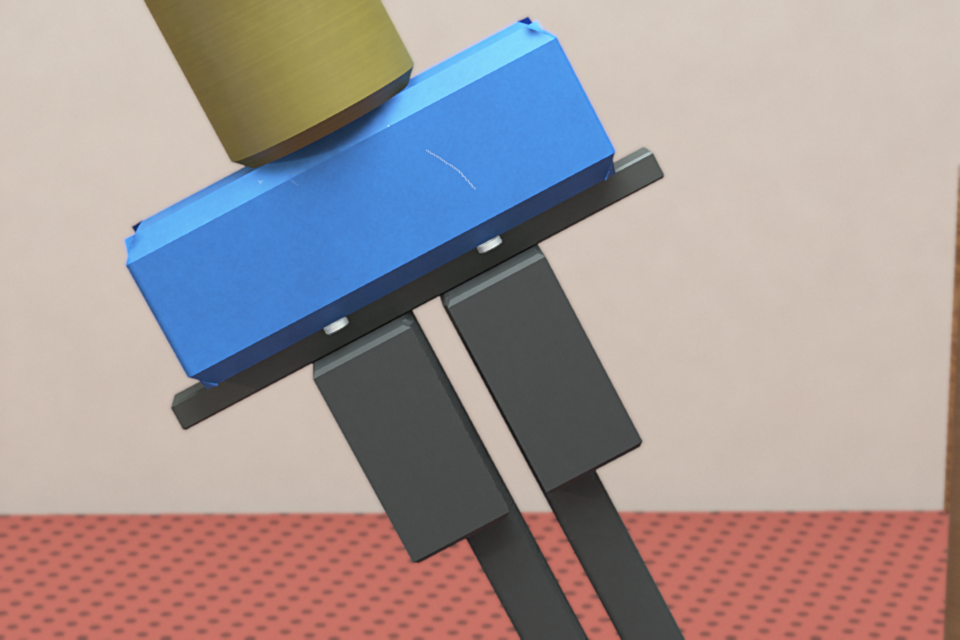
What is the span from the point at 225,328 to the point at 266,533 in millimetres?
2663

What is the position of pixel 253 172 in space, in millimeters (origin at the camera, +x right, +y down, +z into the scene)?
(-44, -29, 534)

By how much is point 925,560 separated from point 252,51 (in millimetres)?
2639

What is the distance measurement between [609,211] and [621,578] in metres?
2.58

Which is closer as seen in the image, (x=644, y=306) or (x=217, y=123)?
(x=217, y=123)

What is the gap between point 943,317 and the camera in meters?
3.16

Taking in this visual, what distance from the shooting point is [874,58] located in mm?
3066

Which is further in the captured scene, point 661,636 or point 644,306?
point 644,306

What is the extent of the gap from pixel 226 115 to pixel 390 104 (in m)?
0.03

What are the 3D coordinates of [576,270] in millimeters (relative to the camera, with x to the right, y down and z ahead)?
(110, -57, 3145)

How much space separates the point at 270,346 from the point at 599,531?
0.07 metres

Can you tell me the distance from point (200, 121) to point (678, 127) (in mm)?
538

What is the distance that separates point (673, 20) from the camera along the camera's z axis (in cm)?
305.6

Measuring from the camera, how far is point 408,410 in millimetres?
537

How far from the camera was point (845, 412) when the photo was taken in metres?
3.19

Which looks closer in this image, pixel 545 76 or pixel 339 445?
pixel 545 76

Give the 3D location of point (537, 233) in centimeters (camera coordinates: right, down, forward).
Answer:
(1.1, -1.7, 54.5)

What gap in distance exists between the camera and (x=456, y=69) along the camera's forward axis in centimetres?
53.3

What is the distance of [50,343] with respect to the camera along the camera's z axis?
3179 millimetres

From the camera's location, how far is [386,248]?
21.03 inches

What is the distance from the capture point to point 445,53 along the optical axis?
3070 millimetres
